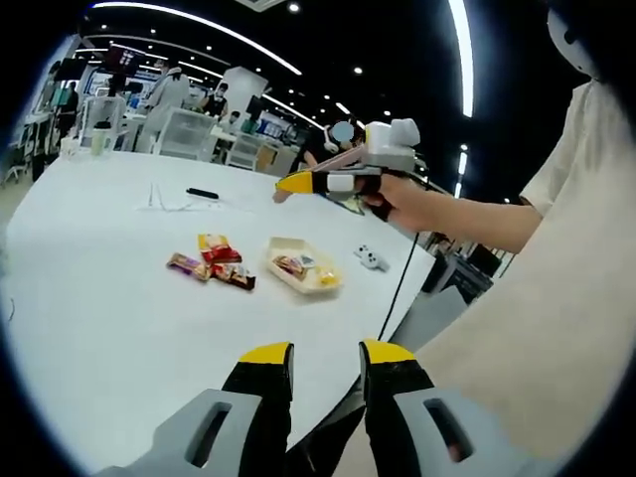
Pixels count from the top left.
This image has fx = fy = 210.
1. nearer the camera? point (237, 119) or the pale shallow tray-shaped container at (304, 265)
the pale shallow tray-shaped container at (304, 265)
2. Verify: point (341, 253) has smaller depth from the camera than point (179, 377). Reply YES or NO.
NO
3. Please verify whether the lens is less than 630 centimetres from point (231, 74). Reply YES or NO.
YES
